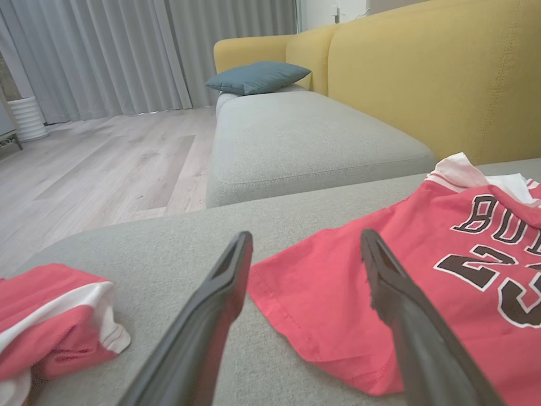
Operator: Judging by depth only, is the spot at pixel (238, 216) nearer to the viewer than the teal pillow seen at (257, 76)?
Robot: yes
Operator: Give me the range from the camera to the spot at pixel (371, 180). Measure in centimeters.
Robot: Looks like 60.5 cm.
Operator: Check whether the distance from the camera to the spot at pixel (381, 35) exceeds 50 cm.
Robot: yes
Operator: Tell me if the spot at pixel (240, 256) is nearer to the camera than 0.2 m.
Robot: yes
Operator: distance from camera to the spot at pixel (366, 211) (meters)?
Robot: The spot at pixel (366, 211) sits about 0.342 m away.
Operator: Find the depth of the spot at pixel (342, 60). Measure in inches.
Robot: 50.3 in from the camera.
